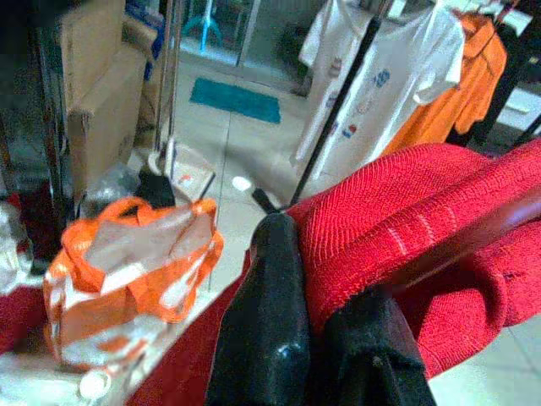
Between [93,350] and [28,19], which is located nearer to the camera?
[28,19]

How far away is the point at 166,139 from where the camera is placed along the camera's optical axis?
1.237 metres

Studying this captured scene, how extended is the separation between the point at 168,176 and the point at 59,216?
1.337ft

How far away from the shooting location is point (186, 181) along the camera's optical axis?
1.251 metres

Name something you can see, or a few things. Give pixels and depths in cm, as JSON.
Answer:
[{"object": "red knit", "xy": [406, 220], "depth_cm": 6.3}]

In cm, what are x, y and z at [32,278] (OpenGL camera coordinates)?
(-56.7, -17.8, -80.5)

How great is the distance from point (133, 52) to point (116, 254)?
0.681 metres

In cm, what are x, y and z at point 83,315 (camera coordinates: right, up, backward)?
(-32.1, -19.1, -57.8)

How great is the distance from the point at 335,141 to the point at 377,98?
182 millimetres

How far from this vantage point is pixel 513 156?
6.6 cm

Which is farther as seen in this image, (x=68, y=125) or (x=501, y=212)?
(x=68, y=125)

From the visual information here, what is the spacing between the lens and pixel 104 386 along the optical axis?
703 mm

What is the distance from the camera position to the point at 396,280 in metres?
0.061

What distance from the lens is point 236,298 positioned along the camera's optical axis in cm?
6.4

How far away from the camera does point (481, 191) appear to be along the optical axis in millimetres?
63

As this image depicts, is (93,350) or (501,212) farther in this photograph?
(93,350)

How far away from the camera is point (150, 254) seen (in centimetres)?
80.6

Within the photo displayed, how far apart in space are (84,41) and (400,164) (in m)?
0.850
